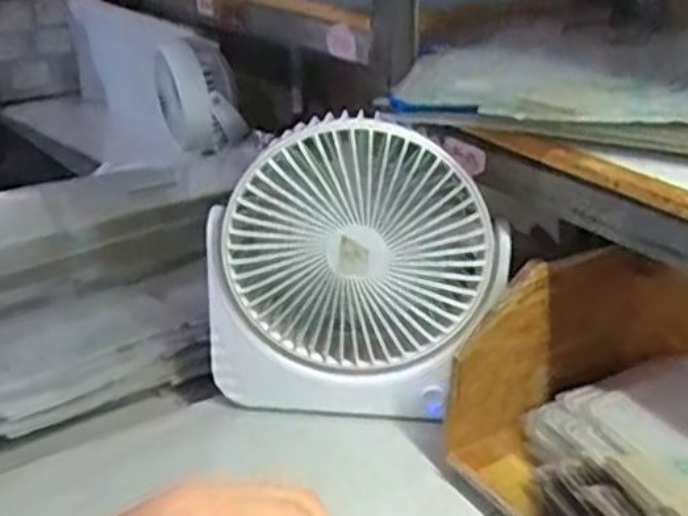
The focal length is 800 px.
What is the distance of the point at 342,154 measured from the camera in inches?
19.03

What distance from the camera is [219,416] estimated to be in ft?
1.780

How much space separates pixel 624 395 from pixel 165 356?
317 millimetres

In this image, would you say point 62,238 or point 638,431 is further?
point 62,238

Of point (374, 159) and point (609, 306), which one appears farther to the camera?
point (609, 306)

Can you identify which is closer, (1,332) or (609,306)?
(609,306)

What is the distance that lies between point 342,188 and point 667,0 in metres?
0.360

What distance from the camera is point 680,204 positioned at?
386 millimetres

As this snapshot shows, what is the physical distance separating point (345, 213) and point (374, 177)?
0.031 meters

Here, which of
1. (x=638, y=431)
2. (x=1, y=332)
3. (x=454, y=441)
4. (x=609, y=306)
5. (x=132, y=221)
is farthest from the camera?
(x=132, y=221)

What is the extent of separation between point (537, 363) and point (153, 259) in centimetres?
36.3

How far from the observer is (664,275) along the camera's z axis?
543mm

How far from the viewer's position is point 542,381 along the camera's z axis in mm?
525

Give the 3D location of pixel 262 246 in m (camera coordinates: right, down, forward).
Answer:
(-0.053, -0.007, 0.514)

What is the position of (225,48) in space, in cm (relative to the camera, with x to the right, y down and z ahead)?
(-16.9, -30.0, 113.4)

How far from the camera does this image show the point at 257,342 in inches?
21.08

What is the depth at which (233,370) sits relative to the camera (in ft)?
1.782

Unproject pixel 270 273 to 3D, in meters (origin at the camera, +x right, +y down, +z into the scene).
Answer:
(-0.048, 0.010, 0.522)

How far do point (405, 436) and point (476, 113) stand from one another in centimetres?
21.9

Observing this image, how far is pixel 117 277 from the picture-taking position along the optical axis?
0.695 m

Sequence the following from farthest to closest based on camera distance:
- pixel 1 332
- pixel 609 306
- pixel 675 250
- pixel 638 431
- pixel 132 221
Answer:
pixel 132 221 > pixel 1 332 > pixel 609 306 > pixel 638 431 > pixel 675 250

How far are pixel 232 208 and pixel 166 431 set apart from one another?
0.159 m

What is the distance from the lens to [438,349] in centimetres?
53.0
